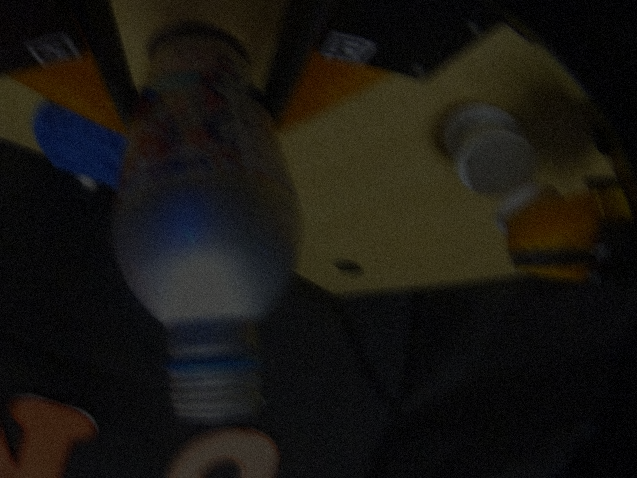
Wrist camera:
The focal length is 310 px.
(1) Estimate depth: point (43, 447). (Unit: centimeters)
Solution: 16.1 centimetres
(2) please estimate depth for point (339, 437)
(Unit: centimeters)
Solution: 63.3 centimetres
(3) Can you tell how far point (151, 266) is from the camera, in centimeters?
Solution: 6.7 centimetres
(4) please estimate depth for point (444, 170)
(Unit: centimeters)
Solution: 32.8 centimetres
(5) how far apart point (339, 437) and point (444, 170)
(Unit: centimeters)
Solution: 72.2 centimetres
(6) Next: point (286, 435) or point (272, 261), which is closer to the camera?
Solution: point (272, 261)
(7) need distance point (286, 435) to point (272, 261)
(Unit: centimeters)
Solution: 61.6 centimetres
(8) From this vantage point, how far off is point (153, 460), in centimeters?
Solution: 27.7 centimetres
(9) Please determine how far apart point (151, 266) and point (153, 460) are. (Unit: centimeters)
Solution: 44.7 centimetres
